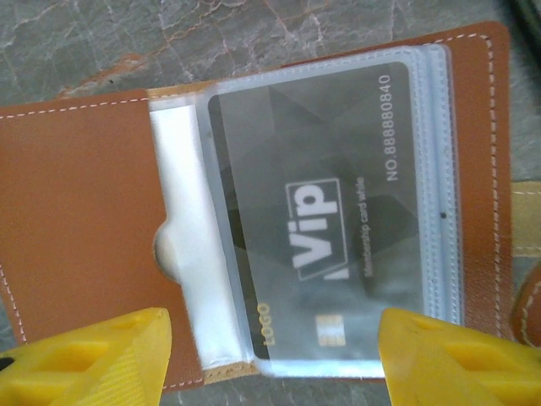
The grey credit card, as compared with the tan-brown leather card holder located at (83,213), is found further to the right in the image.
The grey credit card is the target; the vertical direction the tan-brown leather card holder located at (83,213) needs to travel in the image is up.
